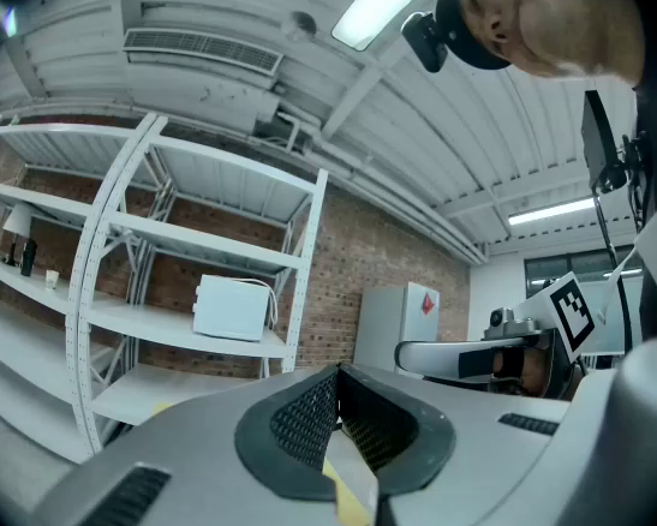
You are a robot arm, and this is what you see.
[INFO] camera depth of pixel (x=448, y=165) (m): 1.7
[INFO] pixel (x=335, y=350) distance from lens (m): 1.6
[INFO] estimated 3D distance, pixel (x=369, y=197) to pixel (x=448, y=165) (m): 1.0
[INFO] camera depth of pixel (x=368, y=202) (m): 2.1
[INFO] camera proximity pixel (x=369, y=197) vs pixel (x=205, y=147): pixel (x=205, y=147)
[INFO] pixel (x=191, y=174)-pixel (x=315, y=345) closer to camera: pixel (x=191, y=174)
